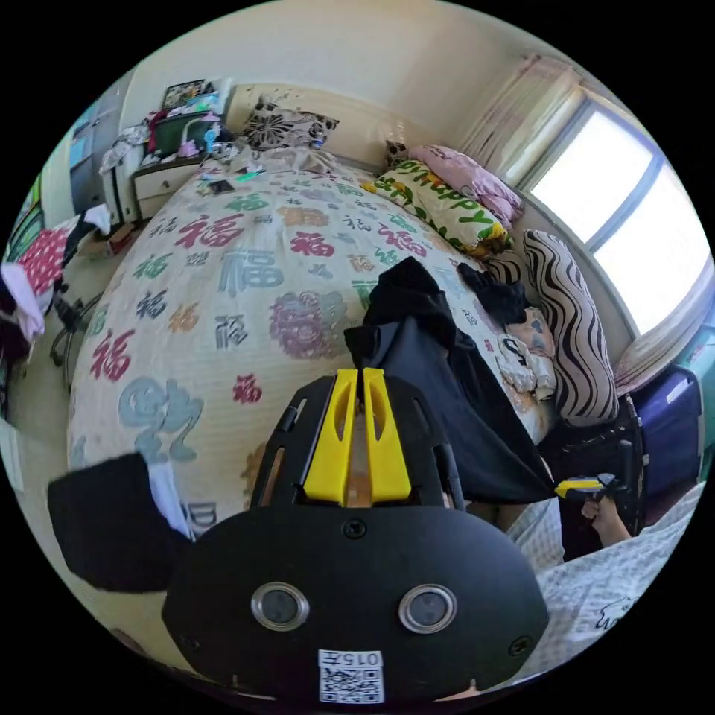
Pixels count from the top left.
Q1. Which one is closer up, the spot at column 535, row 360 or the spot at column 226, row 241? Tell me briefly.
A1. Looks like the spot at column 226, row 241.

Q2. distance camera the spot at column 348, row 207
Roughly is fine. Tell me briefly.
A2. 81 cm from the camera.

Q3. Which has the lower depth value, the spot at column 506, row 255 or the spot at column 436, row 520? Tell me briefly.
A3. Pretty sure it's the spot at column 436, row 520.

Q4. Please identify which of the spot at column 382, row 193 and the spot at column 533, row 400 is nearest the camera. Tell me briefly.
A4. The spot at column 533, row 400.

